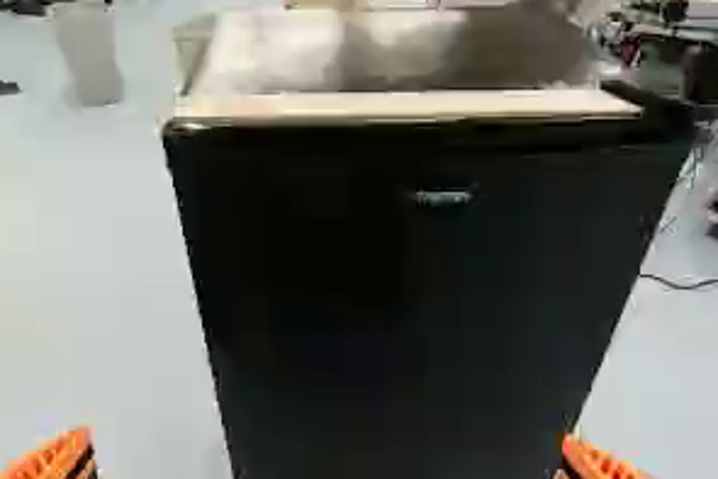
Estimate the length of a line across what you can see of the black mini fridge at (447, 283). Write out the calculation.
Actual size ≈ 45.6 cm
Endpoints: (198, 302), (639, 269)
Size in pixels = sqrt((639 - 198)^2 + (302 - 269)^2) = 442 px
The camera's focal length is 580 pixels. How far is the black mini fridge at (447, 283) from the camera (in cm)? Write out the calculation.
Distance = focal length * actual size / size in pixels = 580 * 45.6 / 442 = 59.8 cm
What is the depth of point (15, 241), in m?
1.783
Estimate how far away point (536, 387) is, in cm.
70.3
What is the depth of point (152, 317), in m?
1.500
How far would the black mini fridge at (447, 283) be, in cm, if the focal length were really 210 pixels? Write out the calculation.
Distance = focal length * actual size / size in pixels = 210 * 45.6 / 442 = 21.7 cm
